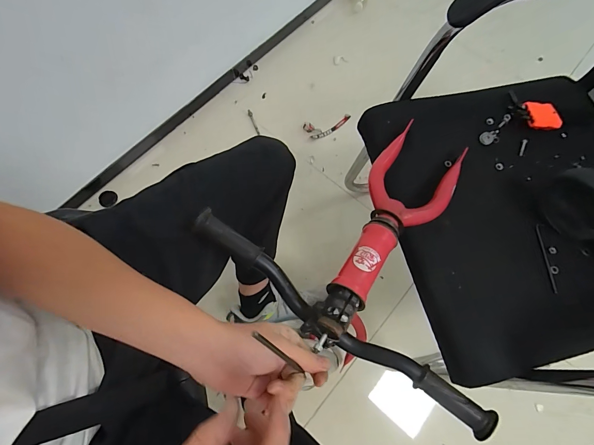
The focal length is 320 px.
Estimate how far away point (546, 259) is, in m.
0.477
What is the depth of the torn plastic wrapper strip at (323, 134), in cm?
110.8
